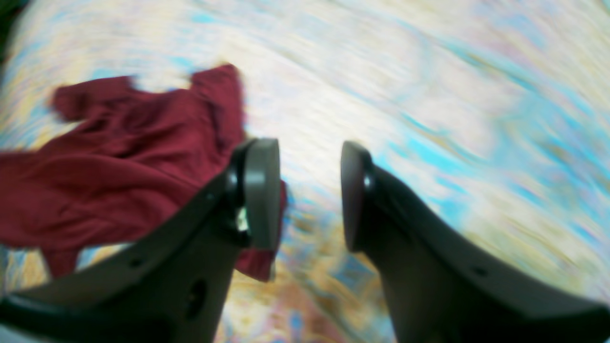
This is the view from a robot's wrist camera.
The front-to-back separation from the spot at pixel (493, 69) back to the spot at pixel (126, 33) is 236 mm.
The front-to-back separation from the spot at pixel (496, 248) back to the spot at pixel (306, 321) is 48 mm.
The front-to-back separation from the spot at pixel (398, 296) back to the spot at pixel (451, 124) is 148 mm.
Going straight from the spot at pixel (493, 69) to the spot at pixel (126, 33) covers 554 mm.
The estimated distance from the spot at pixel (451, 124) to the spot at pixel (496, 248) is 106 mm.
